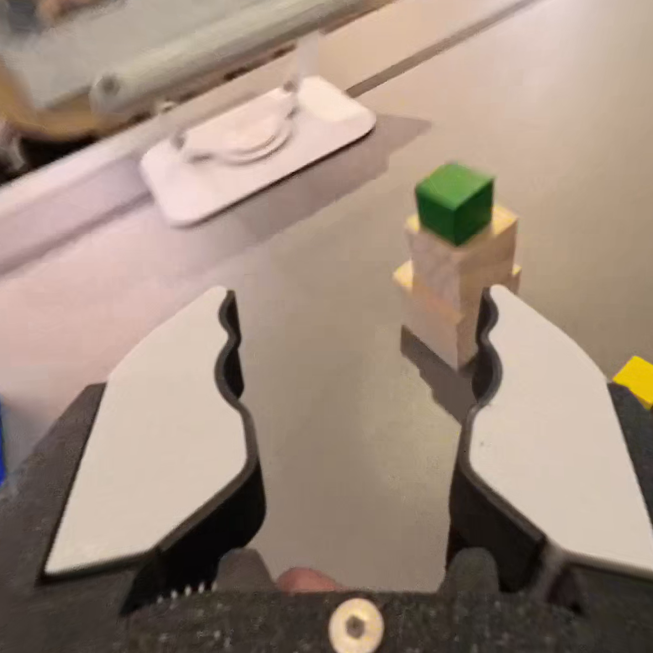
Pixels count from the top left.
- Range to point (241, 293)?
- approximately 34.8 centimeters
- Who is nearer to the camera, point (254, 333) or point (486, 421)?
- point (486, 421)
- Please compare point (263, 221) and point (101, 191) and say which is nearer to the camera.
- point (263, 221)
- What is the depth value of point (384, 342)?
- approximately 28.8 centimeters
